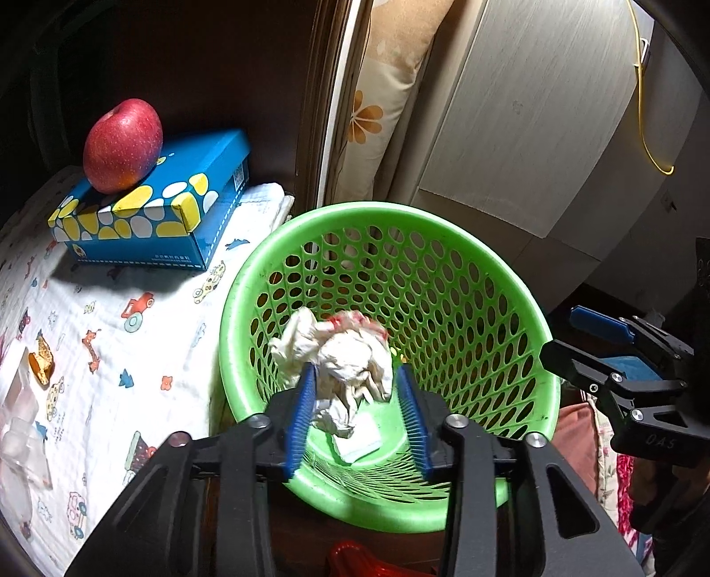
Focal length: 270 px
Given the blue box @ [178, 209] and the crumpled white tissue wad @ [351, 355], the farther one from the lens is the blue box.
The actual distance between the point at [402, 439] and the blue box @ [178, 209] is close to 38.7cm.
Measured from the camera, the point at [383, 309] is 35.9cm away.
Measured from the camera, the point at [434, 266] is 29.5cm away.
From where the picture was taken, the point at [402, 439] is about 35.8cm away.
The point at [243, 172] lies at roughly 28.5cm from the camera.
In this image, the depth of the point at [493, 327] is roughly 26.2cm.
